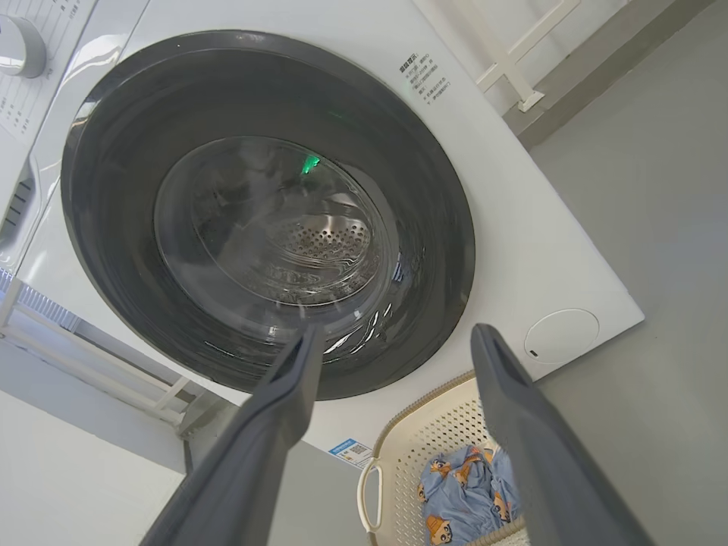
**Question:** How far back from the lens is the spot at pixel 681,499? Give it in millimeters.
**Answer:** 377 mm

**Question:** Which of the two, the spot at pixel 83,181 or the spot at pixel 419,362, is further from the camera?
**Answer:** the spot at pixel 419,362

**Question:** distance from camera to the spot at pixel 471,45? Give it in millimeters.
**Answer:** 1086 mm

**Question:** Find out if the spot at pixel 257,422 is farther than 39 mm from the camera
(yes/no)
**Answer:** yes

